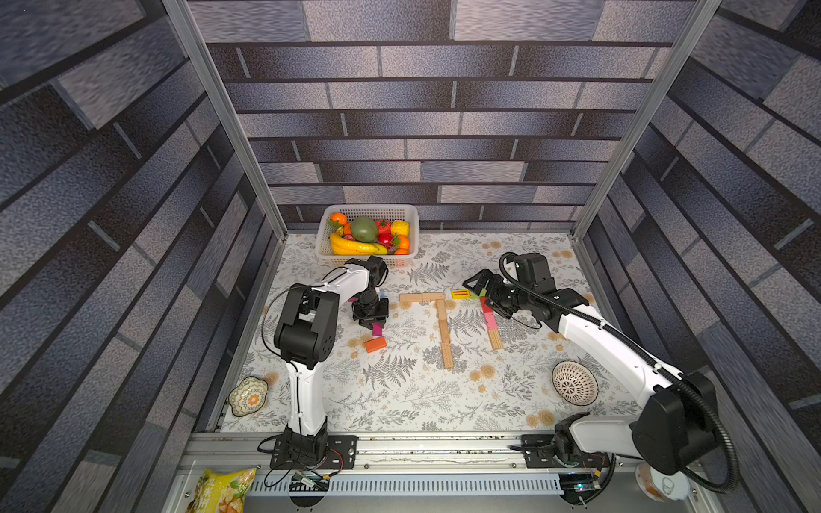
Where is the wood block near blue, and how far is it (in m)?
(441, 305), 1.017 m
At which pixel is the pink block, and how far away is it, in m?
(491, 323), 0.974 m
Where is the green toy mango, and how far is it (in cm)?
(364, 229), 110.3 cm
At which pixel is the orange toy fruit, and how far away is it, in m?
(340, 217), 1.151 m
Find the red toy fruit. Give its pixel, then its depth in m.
(385, 227), 1.166 m
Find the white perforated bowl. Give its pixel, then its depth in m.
(574, 381), 0.849 m
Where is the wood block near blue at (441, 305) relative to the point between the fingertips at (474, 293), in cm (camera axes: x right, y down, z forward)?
-7.4, 5.9, 18.4
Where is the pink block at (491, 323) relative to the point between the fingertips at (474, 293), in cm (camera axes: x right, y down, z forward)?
7.9, 11.1, 14.0
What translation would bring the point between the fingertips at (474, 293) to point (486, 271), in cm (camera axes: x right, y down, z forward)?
1.1, -6.2, -8.8
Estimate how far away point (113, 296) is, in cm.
56.8
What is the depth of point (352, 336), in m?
0.96
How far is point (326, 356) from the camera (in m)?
0.57
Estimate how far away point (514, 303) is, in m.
0.70
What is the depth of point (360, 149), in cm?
100.9
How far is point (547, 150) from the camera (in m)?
1.01
